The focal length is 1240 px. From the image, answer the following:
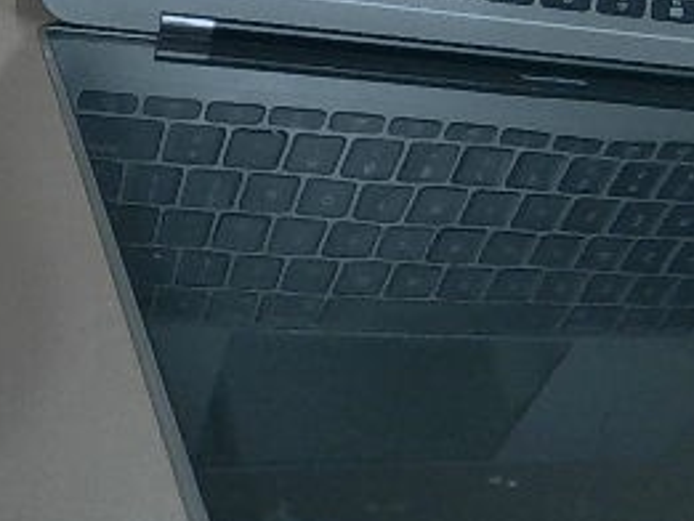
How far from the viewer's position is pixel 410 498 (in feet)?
0.574

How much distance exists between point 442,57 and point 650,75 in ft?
0.232

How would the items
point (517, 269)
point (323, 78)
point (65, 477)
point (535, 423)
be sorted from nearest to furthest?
point (535, 423)
point (517, 269)
point (323, 78)
point (65, 477)

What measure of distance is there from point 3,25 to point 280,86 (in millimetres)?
77

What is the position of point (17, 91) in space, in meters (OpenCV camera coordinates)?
(-0.089, -0.045, 0.325)

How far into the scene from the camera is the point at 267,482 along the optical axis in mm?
170

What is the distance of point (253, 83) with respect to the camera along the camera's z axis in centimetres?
31.4

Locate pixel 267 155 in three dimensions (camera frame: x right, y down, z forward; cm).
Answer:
(-1.8, -2.3, 27.2)

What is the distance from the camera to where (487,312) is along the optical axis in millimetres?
230

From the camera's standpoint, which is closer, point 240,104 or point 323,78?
point 240,104

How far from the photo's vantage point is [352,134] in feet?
0.970

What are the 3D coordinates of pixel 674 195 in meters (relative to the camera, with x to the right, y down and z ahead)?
(0.078, -0.016, 0.305)

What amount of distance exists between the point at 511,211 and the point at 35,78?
0.135 m

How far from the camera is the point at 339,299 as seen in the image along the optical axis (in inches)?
8.69

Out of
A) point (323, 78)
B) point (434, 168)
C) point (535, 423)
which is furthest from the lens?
point (323, 78)

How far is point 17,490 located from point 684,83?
237mm

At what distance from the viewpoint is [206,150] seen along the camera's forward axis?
0.268 m

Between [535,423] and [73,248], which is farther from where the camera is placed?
[73,248]

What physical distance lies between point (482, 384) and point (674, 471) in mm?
31

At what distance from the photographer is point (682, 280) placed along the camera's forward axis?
0.857ft

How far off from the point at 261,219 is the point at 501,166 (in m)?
0.079

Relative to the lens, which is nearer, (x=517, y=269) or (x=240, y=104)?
(x=517, y=269)

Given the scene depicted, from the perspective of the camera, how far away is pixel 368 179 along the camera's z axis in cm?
27.4
